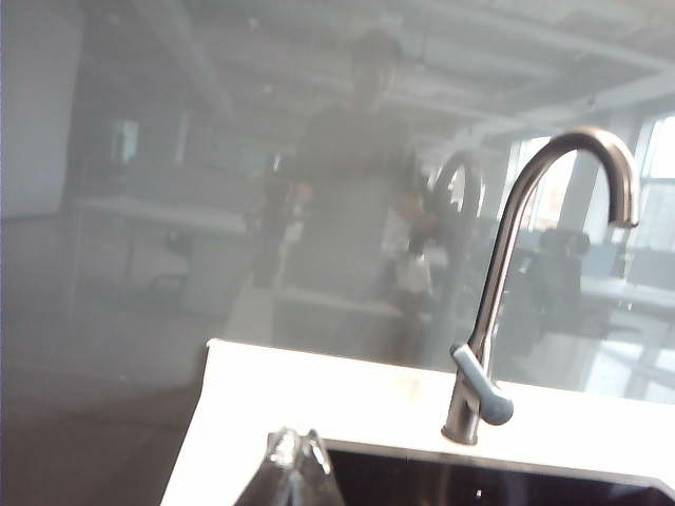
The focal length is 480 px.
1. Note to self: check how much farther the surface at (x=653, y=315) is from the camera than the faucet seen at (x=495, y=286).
approximately 0.140 meters
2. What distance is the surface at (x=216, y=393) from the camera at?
approximately 0.623 meters
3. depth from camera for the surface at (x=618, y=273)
approximately 0.718 meters
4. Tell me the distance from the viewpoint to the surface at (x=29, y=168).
approximately 0.580 meters
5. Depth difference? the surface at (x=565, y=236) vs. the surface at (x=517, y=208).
approximately 0.122 meters
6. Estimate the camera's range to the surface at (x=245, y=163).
approximately 0.614 meters
